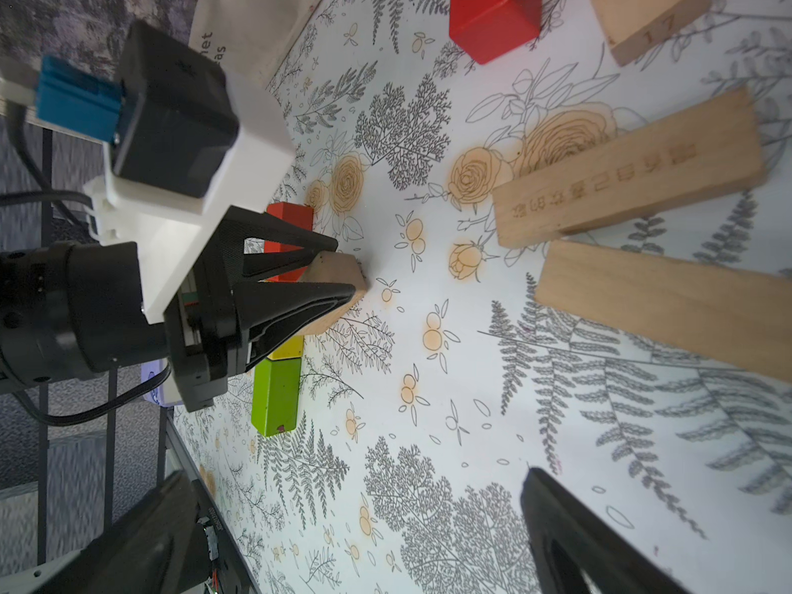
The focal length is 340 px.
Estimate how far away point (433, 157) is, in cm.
19.2
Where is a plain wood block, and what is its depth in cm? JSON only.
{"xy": [641, 17], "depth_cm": 11.1}
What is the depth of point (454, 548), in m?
0.178
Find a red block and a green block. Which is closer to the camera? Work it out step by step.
Red block: pixel (493, 19), depth ≈ 14.1 cm
Green block: pixel (275, 373), depth ≈ 28.2 cm
Comparison: 14.1 < 28.2
Closer to the camera: red block
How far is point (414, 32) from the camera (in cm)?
20.4
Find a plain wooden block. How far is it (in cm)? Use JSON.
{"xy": [748, 318], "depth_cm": 9.3}
